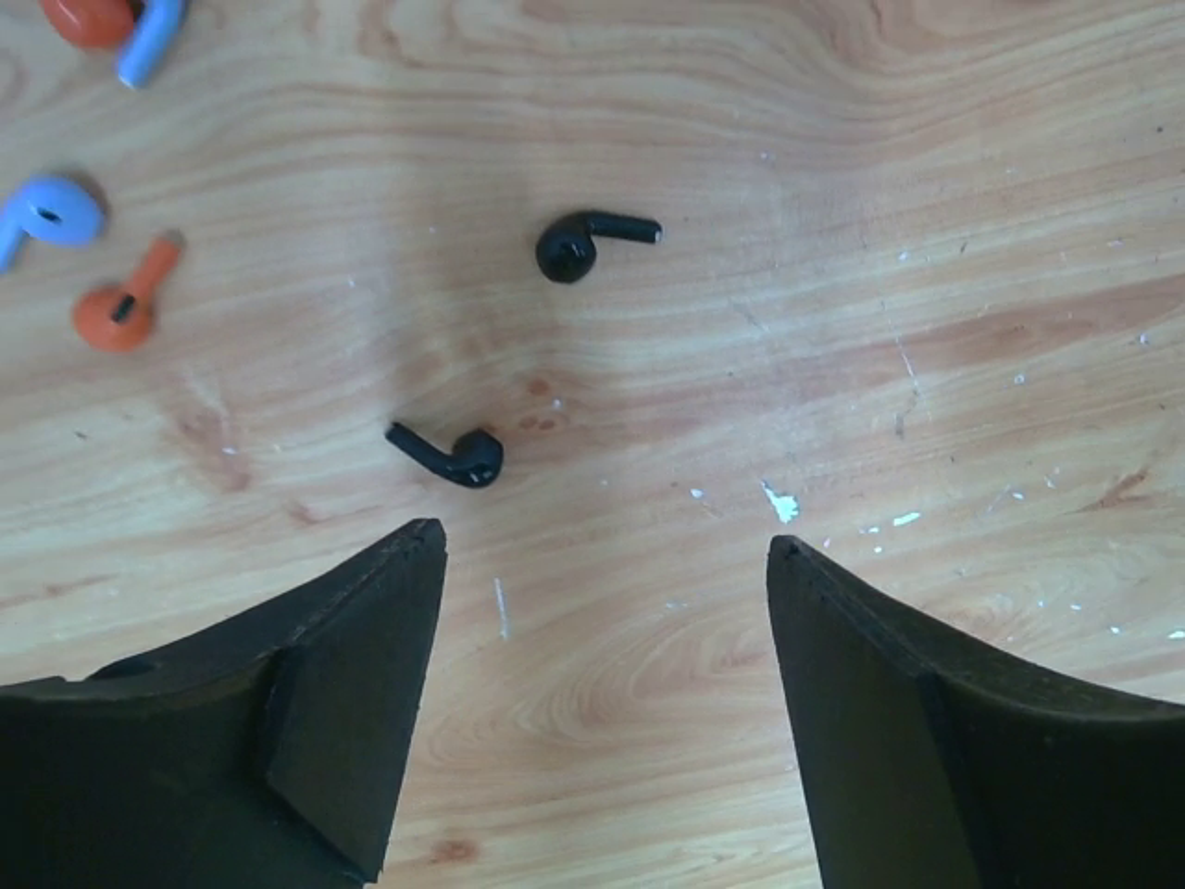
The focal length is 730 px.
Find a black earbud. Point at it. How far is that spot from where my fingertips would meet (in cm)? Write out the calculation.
Where the fingertips would meet: pixel (600, 541), depth ≈ 14.9 cm
Black earbud: pixel (565, 250), depth ≈ 18.2 cm
Forward = object depth - fingertip depth = 18.2 - 14.9 = 3.3 cm
Right of the fingertips ≈ -0.9 cm
Down from the fingertips ≈ -6.9 cm
Distance = sqrt(forward^2 + right^2 + down^2) = sqrt(3.3^2 + (-0.9)^2 + (-6.9)^2) = 7.7 cm
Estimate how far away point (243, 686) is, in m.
0.07
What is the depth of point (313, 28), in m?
0.17
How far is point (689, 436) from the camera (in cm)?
21.4
